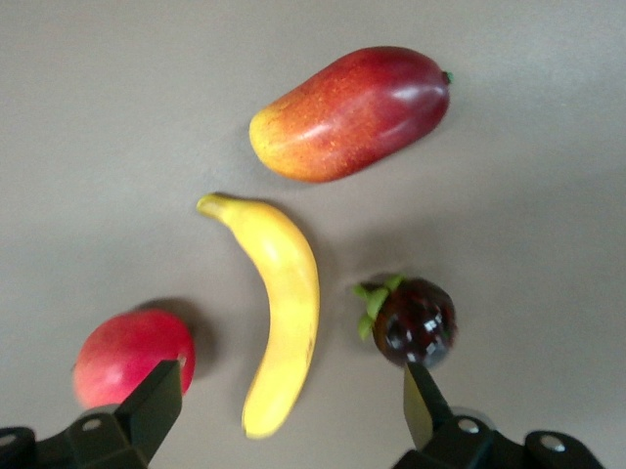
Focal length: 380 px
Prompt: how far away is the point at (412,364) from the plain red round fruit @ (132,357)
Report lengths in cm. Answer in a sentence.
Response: Measured in 3D, the distance from the plain red round fruit @ (132,357) to the point at (412,364) is 18.6cm.

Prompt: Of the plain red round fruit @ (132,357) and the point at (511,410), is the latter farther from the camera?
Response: yes

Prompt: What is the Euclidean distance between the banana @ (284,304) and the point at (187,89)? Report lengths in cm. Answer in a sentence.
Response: The vector from the banana @ (284,304) to the point at (187,89) has a length of 16.3cm.

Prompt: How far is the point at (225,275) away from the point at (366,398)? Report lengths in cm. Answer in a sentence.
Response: The point at (366,398) lies at a distance from the point at (225,275) of about 15.3cm.

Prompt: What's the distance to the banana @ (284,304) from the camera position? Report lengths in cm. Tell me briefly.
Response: The banana @ (284,304) sits 25.7cm from the camera.

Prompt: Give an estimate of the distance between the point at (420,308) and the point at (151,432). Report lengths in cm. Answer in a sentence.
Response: The 3D distance between the point at (420,308) and the point at (151,432) comes to 17.0cm.

